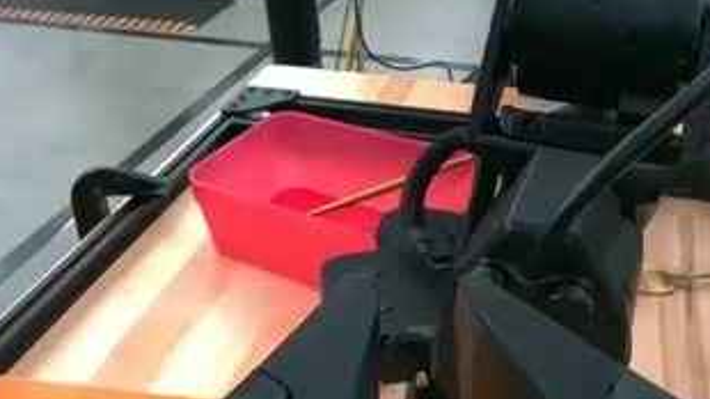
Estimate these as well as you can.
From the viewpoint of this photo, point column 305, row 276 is 20.6 in away.
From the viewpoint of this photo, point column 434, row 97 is 30.2 in away.
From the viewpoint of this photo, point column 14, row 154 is 97.5 in away.
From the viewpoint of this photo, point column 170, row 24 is 135.5 in away.
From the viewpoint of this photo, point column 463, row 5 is 134.1 in away.
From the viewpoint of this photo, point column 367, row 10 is 135.5 in away.
